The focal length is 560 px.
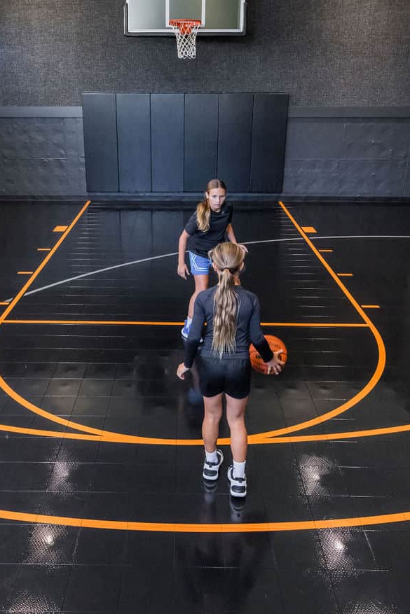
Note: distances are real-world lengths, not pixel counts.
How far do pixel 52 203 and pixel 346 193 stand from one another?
5984 millimetres

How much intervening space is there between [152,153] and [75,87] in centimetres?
195

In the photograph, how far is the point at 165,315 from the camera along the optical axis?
6.22 meters

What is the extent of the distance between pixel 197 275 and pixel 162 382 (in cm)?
101

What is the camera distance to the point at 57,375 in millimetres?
5007

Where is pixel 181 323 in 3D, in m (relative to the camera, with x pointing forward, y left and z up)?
(6.03, 0.26, -0.17)

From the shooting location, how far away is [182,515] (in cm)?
356

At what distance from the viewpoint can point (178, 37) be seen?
31.4 ft

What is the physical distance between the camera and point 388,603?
311 centimetres

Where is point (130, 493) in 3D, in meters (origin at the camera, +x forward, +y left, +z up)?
(3.71, 0.48, -1.19)

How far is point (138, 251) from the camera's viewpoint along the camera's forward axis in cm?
824

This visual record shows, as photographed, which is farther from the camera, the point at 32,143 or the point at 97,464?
the point at 32,143

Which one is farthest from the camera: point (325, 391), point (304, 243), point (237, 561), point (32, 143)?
point (32, 143)

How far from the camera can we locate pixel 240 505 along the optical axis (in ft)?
12.0

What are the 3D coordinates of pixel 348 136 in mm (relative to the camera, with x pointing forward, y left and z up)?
(11030, -2826, 3396)

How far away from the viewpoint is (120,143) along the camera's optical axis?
10730mm

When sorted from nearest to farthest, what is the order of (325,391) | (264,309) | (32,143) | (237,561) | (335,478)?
1. (237,561)
2. (335,478)
3. (325,391)
4. (264,309)
5. (32,143)

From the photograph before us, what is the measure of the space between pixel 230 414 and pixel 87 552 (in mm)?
1122

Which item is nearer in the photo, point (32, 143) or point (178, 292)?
point (178, 292)

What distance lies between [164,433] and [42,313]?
2.59 metres

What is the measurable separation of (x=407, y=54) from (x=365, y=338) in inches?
286

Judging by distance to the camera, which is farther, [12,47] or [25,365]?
[12,47]

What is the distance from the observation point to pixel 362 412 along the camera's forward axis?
464 centimetres
